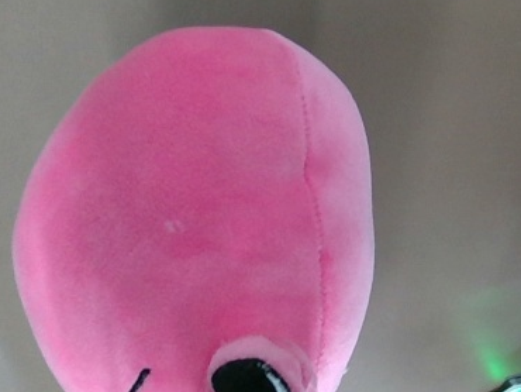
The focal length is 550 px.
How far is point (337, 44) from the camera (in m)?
0.52
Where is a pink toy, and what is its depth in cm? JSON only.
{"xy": [195, 239], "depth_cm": 18.4}
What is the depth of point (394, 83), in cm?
56.9
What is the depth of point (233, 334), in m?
0.17
